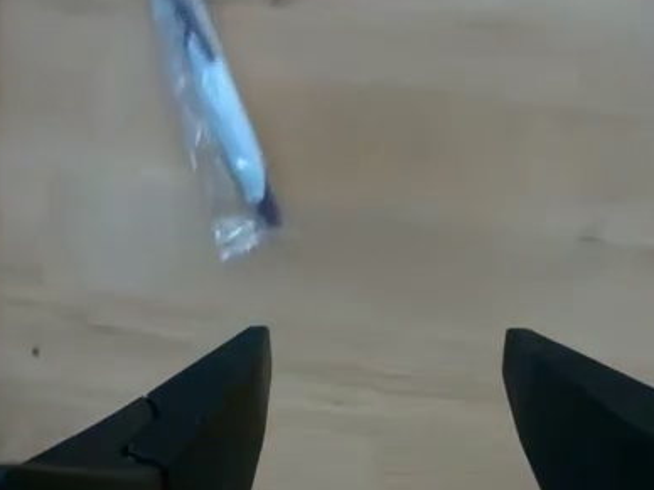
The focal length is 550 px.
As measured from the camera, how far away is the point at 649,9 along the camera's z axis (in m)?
0.19

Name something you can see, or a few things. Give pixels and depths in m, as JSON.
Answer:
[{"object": "wrapped blue toothbrush", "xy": [209, 103], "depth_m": 0.200}]

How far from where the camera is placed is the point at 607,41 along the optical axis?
7.62 inches

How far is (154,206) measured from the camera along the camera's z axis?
0.20 metres

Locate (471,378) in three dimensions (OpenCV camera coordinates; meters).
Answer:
(0.056, 0.052, 0.211)

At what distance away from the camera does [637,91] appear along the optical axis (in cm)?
19.5

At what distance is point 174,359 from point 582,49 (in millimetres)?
190

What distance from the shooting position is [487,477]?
8.51 inches

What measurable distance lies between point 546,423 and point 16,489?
0.07 metres

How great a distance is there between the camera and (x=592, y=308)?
0.21 metres

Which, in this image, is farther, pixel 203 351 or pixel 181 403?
pixel 203 351

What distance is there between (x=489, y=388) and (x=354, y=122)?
0.376ft

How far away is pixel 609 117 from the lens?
0.646ft

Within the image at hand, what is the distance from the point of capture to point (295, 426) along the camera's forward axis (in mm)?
215

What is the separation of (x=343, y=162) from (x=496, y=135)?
0.06 metres

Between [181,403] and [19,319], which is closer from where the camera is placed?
[181,403]

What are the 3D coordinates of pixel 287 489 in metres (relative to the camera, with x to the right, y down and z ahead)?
(-0.016, 0.099, 0.219)
